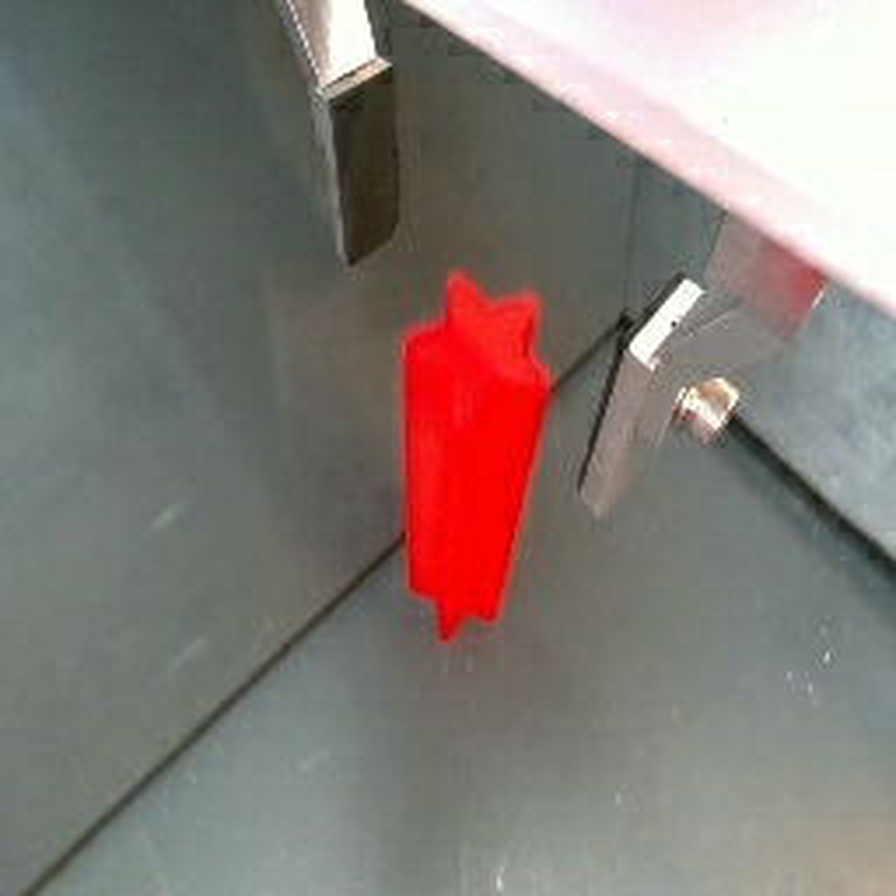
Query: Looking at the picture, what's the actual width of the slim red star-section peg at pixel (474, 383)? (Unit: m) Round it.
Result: It's about 0.03 m across.
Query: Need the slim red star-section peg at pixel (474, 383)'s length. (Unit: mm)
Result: About 97 mm.
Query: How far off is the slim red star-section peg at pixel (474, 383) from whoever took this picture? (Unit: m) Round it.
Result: The slim red star-section peg at pixel (474, 383) sits about 0.12 m away.
